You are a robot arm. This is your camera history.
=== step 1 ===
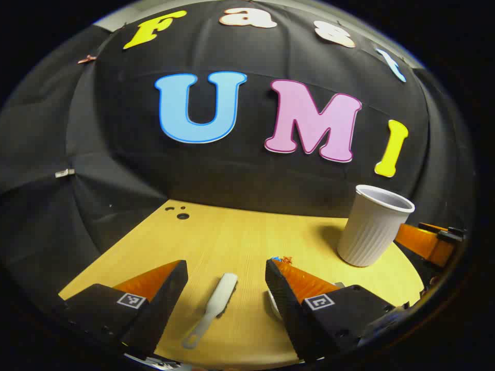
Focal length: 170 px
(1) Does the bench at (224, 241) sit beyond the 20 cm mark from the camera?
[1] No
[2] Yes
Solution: [2]
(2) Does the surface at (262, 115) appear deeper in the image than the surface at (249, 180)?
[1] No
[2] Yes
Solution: [1]
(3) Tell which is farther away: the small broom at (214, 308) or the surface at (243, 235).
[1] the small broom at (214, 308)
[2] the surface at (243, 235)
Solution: [2]
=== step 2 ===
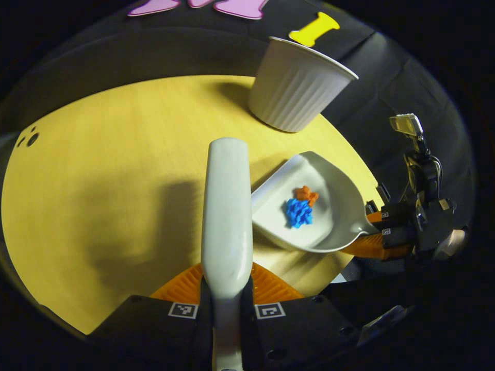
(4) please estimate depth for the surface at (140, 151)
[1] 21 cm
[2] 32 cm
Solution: [1]
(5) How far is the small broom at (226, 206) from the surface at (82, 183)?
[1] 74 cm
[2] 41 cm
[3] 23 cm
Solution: [3]
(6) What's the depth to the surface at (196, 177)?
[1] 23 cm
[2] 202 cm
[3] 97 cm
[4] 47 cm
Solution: [1]
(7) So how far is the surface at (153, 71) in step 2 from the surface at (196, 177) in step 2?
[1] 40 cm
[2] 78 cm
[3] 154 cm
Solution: [1]
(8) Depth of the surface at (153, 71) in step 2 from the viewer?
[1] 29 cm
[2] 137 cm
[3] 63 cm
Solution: [1]
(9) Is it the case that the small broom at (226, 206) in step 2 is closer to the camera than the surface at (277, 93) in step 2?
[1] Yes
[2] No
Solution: [1]
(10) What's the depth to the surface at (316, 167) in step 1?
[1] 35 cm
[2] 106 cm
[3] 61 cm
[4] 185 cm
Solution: [3]
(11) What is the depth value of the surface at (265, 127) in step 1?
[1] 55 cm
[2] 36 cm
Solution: [1]
